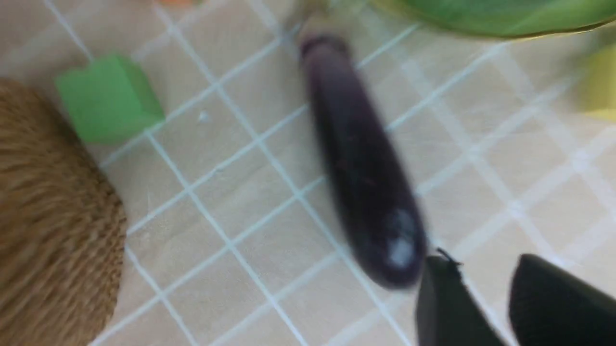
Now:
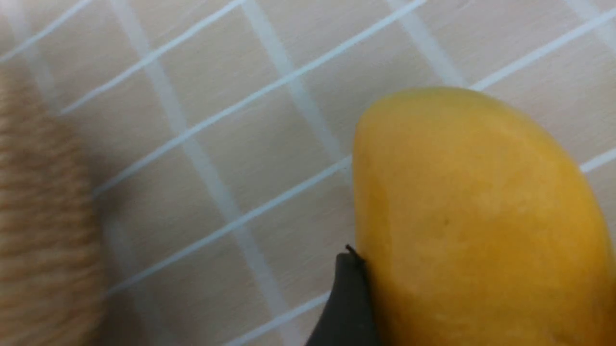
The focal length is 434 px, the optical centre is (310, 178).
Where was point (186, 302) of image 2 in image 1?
out of view
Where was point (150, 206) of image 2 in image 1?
out of view
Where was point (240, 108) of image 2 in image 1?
out of view
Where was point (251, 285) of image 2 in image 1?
out of view
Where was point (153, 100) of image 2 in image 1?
out of view
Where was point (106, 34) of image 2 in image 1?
out of view
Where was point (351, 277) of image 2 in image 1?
on the gripper
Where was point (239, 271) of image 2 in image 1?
out of view
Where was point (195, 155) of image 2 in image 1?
out of view
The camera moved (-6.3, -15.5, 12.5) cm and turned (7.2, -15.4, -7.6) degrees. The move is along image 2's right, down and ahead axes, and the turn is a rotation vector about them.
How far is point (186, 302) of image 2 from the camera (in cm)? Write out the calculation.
Match in image 1: out of view, so can't triangulate
Depth by eye ≈ 18.0 cm
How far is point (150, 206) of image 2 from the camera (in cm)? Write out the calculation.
Match in image 1: out of view, so can't triangulate
Depth by eye ≈ 18.8 cm
